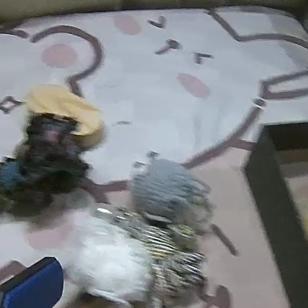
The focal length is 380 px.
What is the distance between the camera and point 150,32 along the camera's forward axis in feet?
1.615

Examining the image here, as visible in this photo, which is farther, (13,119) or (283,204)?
(13,119)

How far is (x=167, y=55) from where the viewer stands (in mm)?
476

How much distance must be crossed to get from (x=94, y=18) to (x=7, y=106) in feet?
0.578

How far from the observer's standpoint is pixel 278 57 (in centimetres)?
49.4

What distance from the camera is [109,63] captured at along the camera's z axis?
0.458 meters

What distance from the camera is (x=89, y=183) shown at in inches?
14.17

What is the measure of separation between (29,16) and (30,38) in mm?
45

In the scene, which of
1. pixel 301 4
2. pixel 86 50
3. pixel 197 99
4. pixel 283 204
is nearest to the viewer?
pixel 283 204

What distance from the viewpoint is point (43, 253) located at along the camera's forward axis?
12.47 inches

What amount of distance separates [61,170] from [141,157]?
0.301ft

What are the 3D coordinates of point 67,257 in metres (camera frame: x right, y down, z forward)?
(-0.077, 0.089, 0.316)

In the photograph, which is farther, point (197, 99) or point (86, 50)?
point (86, 50)

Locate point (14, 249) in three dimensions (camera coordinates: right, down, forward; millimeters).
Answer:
(-126, 84, 316)

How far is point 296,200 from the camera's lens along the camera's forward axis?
0.365 m

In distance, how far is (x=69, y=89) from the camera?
42.9cm

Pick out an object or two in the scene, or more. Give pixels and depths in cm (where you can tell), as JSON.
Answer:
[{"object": "cartoon-print rug", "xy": [138, 66], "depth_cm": 46.0}, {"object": "black shallow box", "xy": [260, 168], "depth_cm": 34.0}, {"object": "tan cap", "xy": [67, 107]}]

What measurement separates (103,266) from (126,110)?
0.669ft
